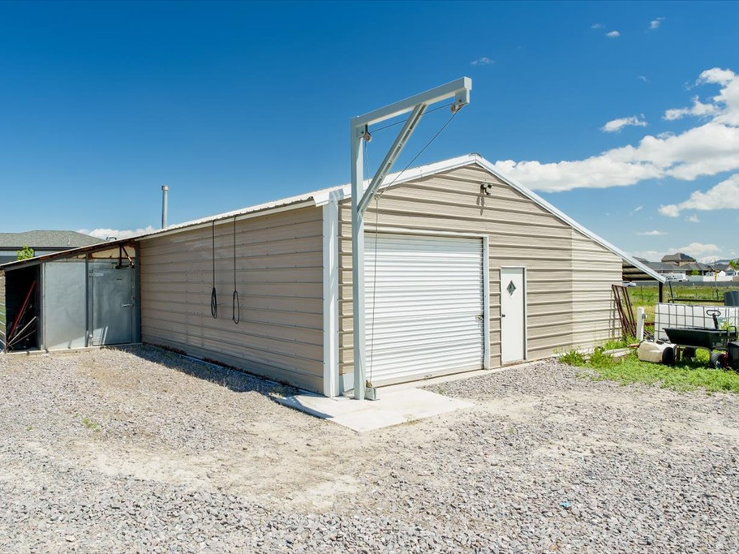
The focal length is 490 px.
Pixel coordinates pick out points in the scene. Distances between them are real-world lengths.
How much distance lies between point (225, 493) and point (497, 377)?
16.9 ft

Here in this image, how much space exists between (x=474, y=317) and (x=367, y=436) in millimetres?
3863

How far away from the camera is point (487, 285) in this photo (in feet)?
27.6

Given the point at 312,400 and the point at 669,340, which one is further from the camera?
the point at 669,340

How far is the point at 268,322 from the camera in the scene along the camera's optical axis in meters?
7.73

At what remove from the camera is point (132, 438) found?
16.6ft

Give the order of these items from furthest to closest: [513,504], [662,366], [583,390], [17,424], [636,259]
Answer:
[636,259], [662,366], [583,390], [17,424], [513,504]

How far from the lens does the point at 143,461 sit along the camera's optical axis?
14.4ft

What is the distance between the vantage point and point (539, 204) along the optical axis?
940 cm

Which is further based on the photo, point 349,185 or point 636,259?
point 636,259

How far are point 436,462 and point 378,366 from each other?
292cm

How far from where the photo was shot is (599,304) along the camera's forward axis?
10.7 metres

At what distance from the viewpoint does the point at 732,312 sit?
958 cm

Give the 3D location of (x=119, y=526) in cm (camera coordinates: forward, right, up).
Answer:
(314, -156, -156)

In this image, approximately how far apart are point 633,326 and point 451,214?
644 centimetres

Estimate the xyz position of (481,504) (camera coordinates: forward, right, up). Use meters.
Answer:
(3.40, 0.78, -1.58)

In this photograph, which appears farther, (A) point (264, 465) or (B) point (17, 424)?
(B) point (17, 424)

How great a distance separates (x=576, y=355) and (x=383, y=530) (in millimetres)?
7067

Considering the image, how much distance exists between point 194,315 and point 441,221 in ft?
17.5

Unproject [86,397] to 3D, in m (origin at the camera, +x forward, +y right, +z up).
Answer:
(6.82, -3.83, -1.64)

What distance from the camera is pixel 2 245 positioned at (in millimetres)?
37312

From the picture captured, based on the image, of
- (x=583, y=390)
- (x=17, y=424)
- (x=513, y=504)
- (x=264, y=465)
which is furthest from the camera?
(x=583, y=390)

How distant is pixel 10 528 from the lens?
10.6 ft
